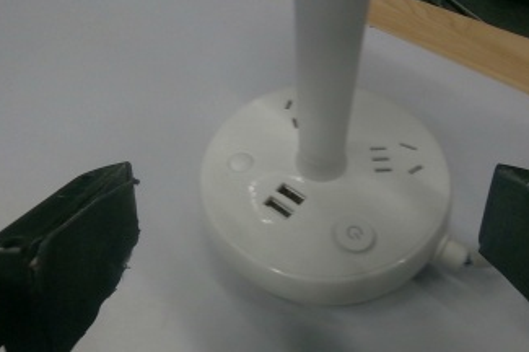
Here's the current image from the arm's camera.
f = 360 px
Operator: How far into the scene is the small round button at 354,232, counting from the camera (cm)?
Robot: 14.3
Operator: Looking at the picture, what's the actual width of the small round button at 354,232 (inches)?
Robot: 0.6
